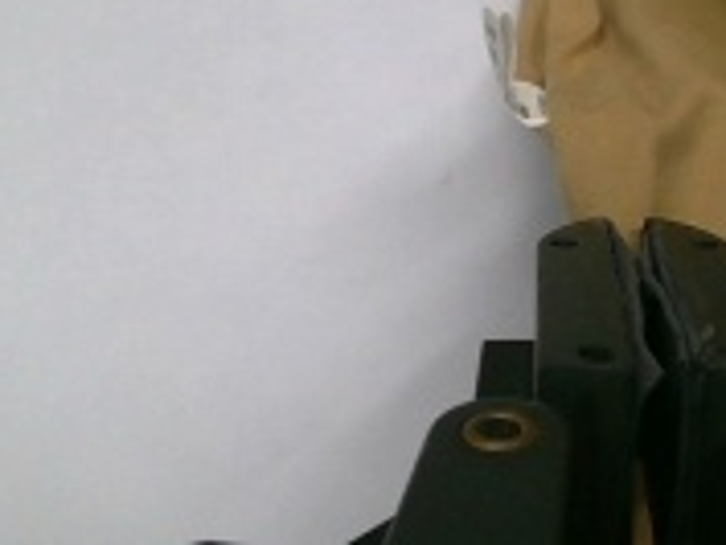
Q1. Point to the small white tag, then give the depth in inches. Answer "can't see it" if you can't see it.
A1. (514, 79), 7 inches

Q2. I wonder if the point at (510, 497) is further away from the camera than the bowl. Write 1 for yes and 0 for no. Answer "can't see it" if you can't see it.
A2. can't see it

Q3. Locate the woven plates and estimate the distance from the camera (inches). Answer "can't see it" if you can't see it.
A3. can't see it

